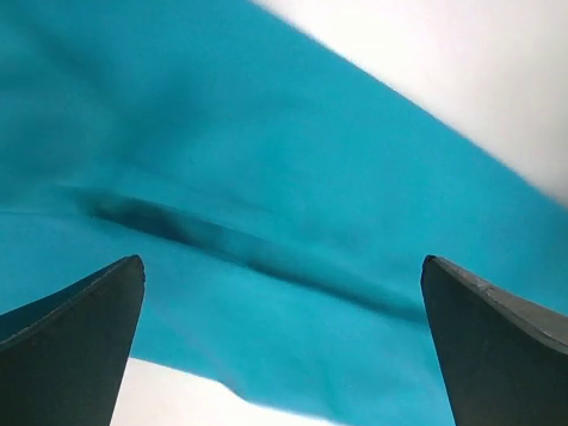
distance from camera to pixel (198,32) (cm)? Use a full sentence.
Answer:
Pixel (198,32) has a depth from the camera of 22.9cm.
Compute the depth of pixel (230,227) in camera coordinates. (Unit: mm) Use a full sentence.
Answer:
From the lens, pixel (230,227) is about 275mm away.
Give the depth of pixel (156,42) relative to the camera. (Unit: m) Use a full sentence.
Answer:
The estimated depth of pixel (156,42) from the camera is 0.225m.
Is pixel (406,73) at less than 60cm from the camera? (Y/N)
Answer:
Y.
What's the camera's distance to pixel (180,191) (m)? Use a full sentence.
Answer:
The range from the camera to pixel (180,191) is 0.259m.
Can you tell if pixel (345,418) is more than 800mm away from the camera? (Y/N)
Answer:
N.
